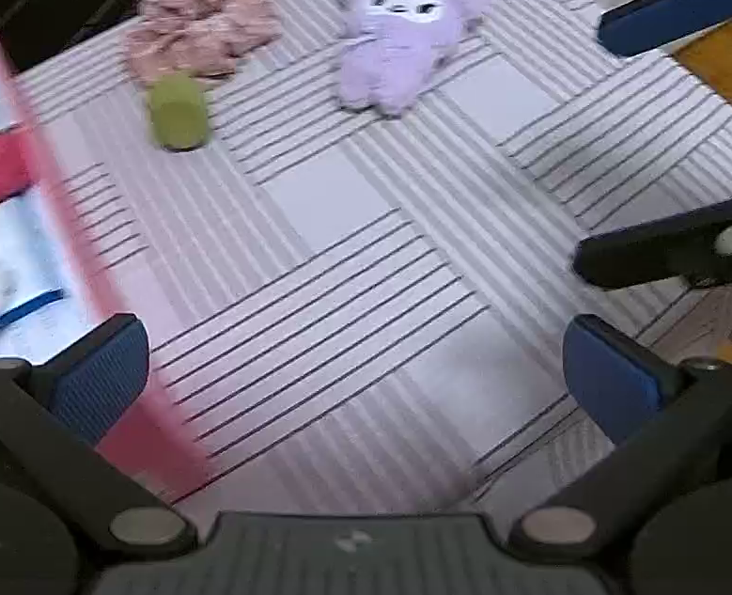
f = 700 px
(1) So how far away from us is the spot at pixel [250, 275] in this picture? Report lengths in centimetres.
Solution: 36.0
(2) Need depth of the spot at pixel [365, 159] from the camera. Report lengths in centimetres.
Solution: 39.3
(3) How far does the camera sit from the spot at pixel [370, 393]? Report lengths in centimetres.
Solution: 32.5
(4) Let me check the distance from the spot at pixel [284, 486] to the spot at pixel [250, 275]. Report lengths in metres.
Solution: 0.113
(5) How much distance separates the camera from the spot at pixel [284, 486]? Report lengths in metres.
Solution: 0.306
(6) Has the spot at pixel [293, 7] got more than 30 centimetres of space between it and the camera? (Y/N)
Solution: Y
